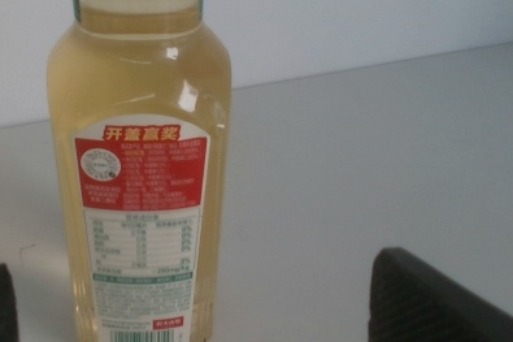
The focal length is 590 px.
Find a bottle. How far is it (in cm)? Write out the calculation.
Pixel: (138, 65)
Edge pixels: (53, 139), (226, 139)
Size in pixels = 226 - 53 = 173 px
Actual size ~ 6.1 cm
Distance from the camera = focal length * actual size / size in pixels = 590 * 6.1 / 173 = 20.8 cm
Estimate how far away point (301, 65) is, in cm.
47.8
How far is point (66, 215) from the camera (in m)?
0.226
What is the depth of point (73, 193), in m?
0.213
